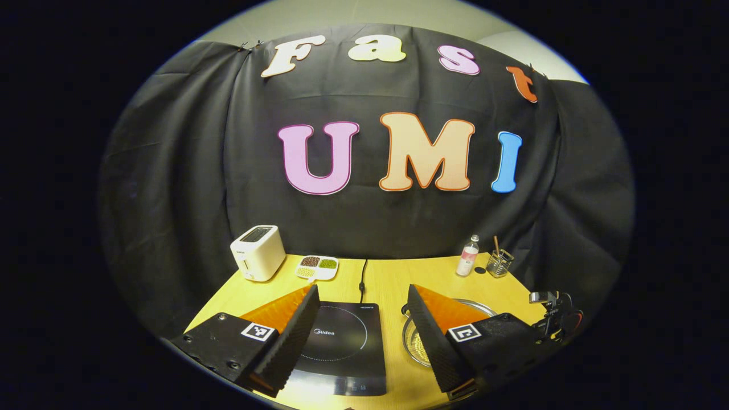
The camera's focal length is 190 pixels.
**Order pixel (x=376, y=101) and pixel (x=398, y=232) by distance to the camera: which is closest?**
That would be pixel (x=376, y=101).

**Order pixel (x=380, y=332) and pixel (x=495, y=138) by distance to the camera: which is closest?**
That would be pixel (x=380, y=332).

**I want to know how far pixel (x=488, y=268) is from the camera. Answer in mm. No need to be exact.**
About 576 millimetres.

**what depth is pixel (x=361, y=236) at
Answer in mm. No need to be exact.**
The depth is 651 millimetres.

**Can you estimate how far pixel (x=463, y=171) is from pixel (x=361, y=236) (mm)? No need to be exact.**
The distance is about 451 millimetres.

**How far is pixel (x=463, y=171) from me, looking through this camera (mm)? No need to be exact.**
552 millimetres.

